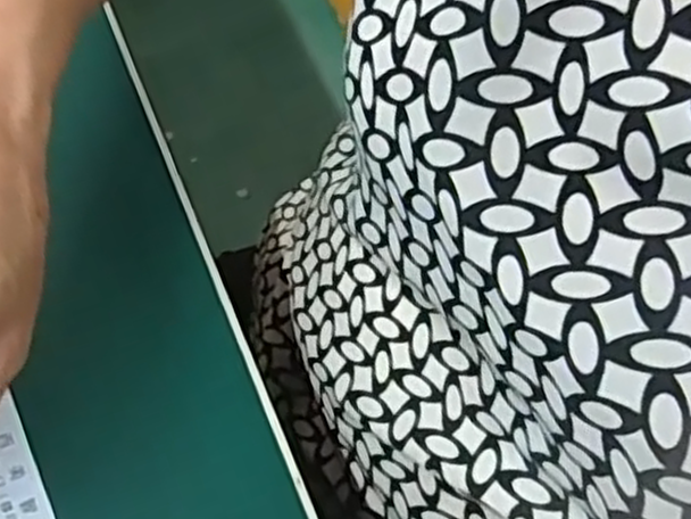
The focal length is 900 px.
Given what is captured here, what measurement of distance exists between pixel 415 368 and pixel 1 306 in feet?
0.46

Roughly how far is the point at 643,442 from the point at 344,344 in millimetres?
144

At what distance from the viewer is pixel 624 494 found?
219 millimetres

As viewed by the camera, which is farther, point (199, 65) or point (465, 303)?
point (199, 65)

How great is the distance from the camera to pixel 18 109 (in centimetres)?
24.5

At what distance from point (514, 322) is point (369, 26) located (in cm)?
9.0

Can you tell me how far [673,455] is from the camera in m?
0.20

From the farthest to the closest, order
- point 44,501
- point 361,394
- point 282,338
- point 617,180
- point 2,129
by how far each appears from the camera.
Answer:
point 282,338, point 361,394, point 44,501, point 2,129, point 617,180

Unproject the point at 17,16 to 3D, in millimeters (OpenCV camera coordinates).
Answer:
(-91, -67, 245)

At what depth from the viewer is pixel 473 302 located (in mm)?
244

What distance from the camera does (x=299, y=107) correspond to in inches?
51.26

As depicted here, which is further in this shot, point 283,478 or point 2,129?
point 283,478

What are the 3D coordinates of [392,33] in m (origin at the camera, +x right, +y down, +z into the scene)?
(0.012, -0.059, 0.243)

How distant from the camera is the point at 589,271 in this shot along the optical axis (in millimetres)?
216

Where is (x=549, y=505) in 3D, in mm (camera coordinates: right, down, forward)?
(58, 71, 262)

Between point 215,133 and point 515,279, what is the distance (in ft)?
3.56

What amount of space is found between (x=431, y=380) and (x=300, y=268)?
3.59 inches

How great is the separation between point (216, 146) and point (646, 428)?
43.66 inches

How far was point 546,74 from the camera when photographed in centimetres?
21.9

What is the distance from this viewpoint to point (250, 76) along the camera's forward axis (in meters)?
1.27

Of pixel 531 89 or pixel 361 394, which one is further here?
pixel 361 394

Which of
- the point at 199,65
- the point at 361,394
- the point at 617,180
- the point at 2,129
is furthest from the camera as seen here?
the point at 199,65

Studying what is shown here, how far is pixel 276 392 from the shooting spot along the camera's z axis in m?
0.40
